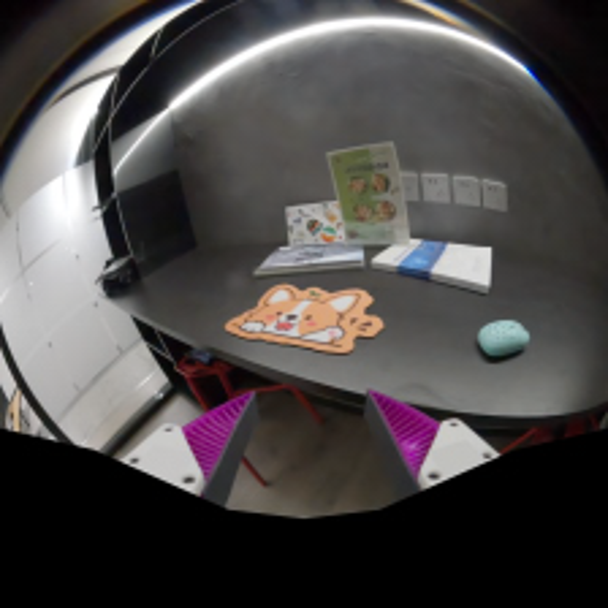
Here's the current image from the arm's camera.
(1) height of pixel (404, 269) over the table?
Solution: 1.6 cm
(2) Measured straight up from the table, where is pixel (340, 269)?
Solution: 0.0 cm
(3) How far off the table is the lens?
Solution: 24.0 cm
